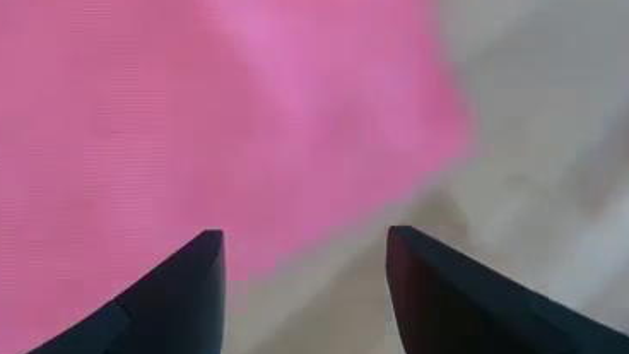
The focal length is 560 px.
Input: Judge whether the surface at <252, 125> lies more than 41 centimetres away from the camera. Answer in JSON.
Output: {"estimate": false}
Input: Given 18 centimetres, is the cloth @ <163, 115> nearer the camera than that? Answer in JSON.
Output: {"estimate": false}
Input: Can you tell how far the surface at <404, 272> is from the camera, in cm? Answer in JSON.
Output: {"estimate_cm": 9.7}
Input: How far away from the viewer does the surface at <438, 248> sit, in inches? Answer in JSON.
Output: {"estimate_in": 3.8}
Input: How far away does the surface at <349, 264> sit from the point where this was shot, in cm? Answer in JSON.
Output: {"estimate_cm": 30.3}
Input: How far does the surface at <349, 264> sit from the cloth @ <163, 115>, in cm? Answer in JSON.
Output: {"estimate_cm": 12.6}
